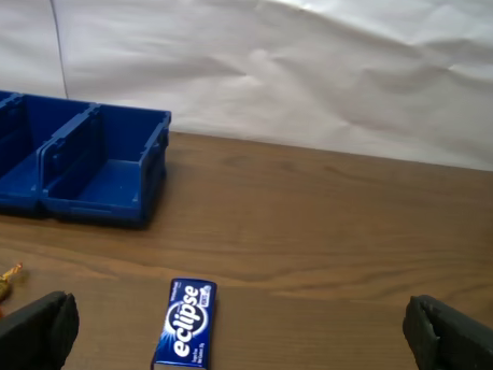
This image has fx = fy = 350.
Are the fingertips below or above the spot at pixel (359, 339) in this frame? In the frame, the fingertips are above the spot at pixel (359, 339).
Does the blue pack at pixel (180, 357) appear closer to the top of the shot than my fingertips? No.
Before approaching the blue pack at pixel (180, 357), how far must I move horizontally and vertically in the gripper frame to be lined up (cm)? Shift 4.5 centimeters to the left and 14.1 centimeters down.
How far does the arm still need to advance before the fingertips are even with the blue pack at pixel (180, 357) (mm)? 81 millimeters more.
